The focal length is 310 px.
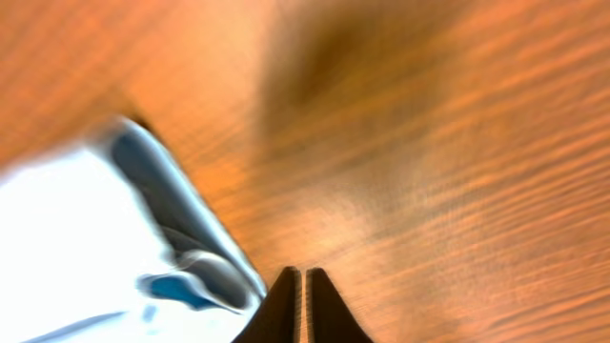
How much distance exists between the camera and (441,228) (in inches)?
6.12

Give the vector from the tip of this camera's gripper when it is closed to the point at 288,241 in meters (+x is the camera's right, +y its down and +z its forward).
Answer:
(-0.007, 0.003, 0.071)

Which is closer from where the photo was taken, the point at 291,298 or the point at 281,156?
the point at 291,298

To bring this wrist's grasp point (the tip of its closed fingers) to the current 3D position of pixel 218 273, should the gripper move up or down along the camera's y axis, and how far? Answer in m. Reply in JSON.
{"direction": "down", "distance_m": 0.025}

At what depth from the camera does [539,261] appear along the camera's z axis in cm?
16.1

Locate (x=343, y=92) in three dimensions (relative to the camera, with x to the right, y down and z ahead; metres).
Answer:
(0.017, -0.032, 0.129)

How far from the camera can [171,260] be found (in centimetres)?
17.7

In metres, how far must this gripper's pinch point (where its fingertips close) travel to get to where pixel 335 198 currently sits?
0.063

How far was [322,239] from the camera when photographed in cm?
16.4

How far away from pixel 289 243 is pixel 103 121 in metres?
0.108

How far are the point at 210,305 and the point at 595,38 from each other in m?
0.225

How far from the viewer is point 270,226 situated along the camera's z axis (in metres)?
0.162

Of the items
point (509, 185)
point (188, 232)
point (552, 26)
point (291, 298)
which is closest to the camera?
point (291, 298)

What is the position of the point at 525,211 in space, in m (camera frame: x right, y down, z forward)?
(0.108, 0.020, 0.148)

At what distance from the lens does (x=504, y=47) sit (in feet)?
0.384

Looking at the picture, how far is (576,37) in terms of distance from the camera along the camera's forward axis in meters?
0.114

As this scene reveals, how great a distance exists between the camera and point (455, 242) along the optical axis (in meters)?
0.159

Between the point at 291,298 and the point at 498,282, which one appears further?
the point at 498,282

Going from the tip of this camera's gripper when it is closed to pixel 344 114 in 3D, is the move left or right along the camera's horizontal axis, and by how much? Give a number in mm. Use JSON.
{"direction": "right", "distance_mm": 18}

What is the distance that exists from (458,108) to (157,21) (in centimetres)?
12.7

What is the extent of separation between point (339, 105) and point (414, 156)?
4.1 cm

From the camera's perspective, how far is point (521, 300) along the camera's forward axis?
0.570 ft

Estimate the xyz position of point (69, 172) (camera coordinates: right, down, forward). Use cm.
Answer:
(-11.8, 0.1, 15.5)

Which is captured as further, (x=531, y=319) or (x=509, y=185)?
(x=531, y=319)

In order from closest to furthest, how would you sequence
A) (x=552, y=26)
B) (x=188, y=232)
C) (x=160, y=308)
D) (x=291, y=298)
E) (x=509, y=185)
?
(x=291, y=298)
(x=552, y=26)
(x=509, y=185)
(x=188, y=232)
(x=160, y=308)

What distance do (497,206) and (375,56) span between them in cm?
9.4

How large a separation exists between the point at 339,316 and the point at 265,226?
0.103 metres
